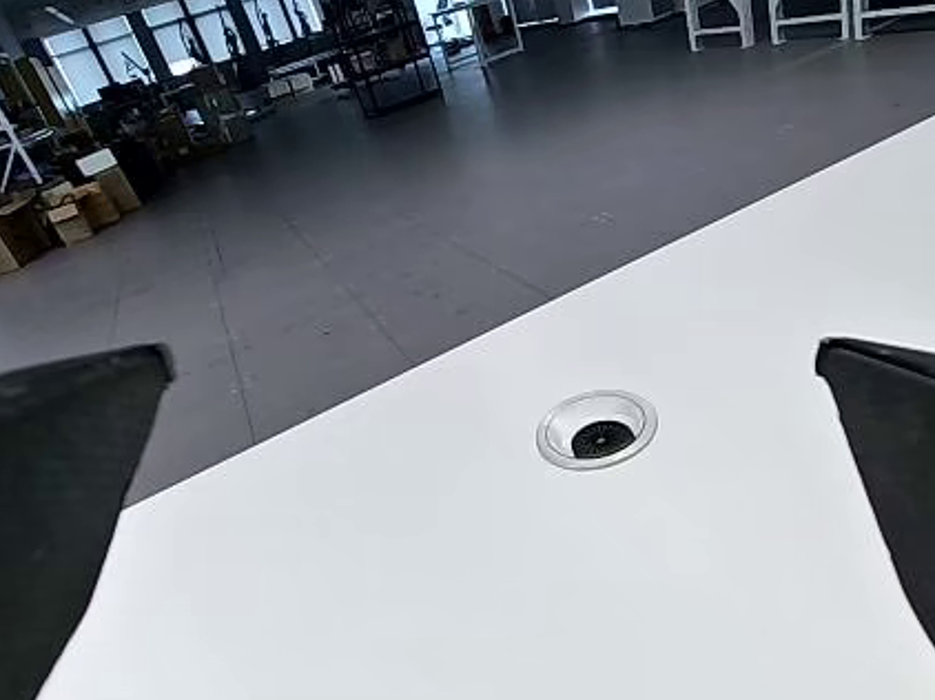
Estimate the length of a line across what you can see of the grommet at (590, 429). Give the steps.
True size ≈ 6.7 cm
Endpoints: (539, 429), (654, 429)
Size in the image = 654 − 539 = 115 px
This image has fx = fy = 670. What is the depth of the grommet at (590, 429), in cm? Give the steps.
Distance from the camera = focal length × true size / size in the image = 670 × 6.7 / 115 = 39.0 cm
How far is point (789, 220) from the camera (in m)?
0.553
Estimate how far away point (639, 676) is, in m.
0.235
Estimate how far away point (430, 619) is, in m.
0.285
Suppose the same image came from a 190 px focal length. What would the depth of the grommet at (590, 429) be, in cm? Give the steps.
Distance from the camera = focal length × true size / size in the image = 190 × 6.7 / 115 = 11.1 cm
